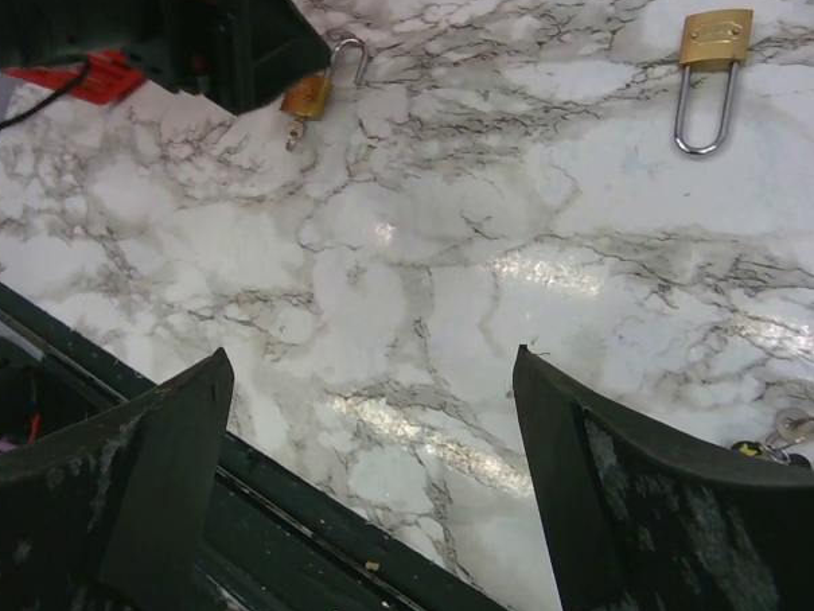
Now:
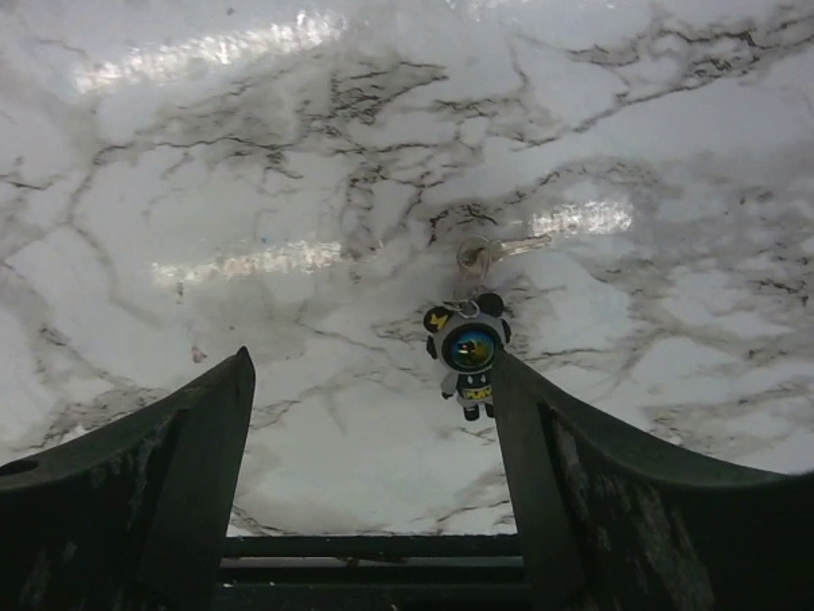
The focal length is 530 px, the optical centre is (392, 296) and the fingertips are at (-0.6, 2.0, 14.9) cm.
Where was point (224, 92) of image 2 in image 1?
[652, 235]
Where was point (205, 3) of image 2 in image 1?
[673, 185]
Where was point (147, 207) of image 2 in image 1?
[550, 279]
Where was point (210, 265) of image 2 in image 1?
[568, 335]
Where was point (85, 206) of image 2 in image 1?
[509, 259]
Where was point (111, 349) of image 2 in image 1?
[452, 355]
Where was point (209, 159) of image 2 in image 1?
[615, 269]
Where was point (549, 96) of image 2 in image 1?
out of view
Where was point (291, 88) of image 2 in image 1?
[703, 251]
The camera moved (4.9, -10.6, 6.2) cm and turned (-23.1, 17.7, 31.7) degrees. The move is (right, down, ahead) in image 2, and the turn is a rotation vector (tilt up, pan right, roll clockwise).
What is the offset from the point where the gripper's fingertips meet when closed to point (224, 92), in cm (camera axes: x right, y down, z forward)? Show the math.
Match in image 1: (652, 235)
Lens distortion: small
Without the rotation = (652, 235) rotated by (23.1, -17.7, -31.7) degrees = (368, -82)
Disparity in y = -82 - 92 = -174 px
Pixels from centre = -82 - 296 = -378 px
Depth = (focal length · move down - pixels from centre · move ahead) / disparity = (530 · (-10.6) - (-378) · 6.2) / (-174) = (-5618 - (-2343.6)) / (-174) = -3274.4 / (-174) = 18.8 cm
Right of the camera = (x - centre x) · depth / focal length = (224 - 392) · 18.8 / 530 = -6.0 cm
Down from the camera = (y - centre y) · depth / focal length = (92 - 296) · 18.8 / 530 = -7.2 cm
Offset = (right, down, depth) - fingertips = (-6.0, -7.2, 18.8) - (-0.6, 2.0, 14.9) = (-5.4, -9.2, 3.9) cm
Would closing now pinch that exact spot? no
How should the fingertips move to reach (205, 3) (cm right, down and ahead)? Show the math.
Match in image 1: (673, 185)
Lens distortion: small
Without the rotation = (673, 185) rotated by (23.1, -17.7, -31.7) degrees = (361, -155)
Disparity in y = -155 - 3 = -158 px
Pixels from centre = -155 - 296 = -451 px
Depth = (focal length · move down - pixels from centre · move ahead) / disparity = (530 · (-10.6) - (-451) · 6.2) / (-158) = (-5618 - (-2796.2)) / (-158) = -2821.8 / (-158) = 17.9 cm
Right of the camera ≈ -6.4 cm
Down from the camera ≈ -10.1 cm
Offset = (right, down, depth) - fingertips = (-6.4, -10.1, 17.9) - (-0.6, 2.0, 14.9) = (-5.8, -12.1, 3.0) cm
Would closing now pinch that exact spot? no
